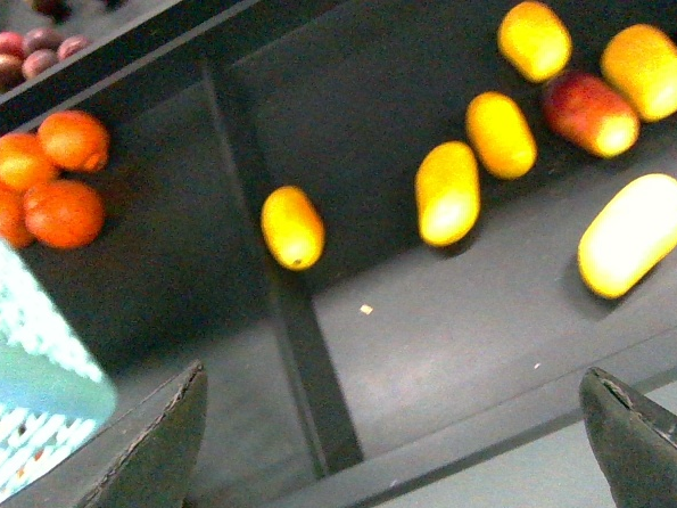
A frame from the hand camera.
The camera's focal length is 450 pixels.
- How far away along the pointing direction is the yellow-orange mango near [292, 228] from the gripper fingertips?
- 39.7 centimeters
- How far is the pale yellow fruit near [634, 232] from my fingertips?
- 37.3 centimeters
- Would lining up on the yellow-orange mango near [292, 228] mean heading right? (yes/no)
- No
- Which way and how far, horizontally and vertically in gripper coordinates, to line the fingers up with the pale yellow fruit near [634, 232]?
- Right by 23.0 centimeters / down by 9.0 centimeters
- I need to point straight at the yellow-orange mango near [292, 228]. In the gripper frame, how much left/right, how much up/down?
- Left by 8.1 centimeters / down by 13.8 centimeters
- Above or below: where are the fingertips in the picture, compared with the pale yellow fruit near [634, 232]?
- Below
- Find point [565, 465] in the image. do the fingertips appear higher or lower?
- Higher
